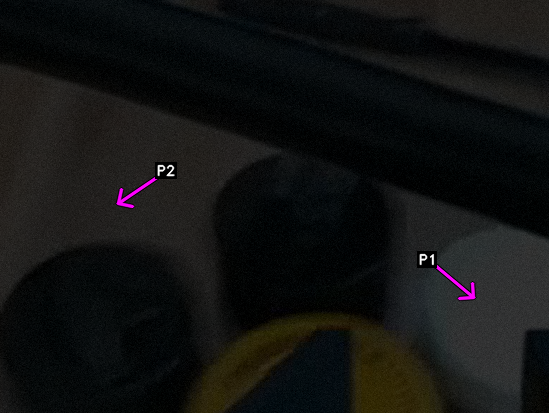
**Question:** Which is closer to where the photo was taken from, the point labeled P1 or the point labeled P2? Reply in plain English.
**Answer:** Between the point labeled P1 and the point labeled P2, the one that comes first in depth is the point labeled P1.

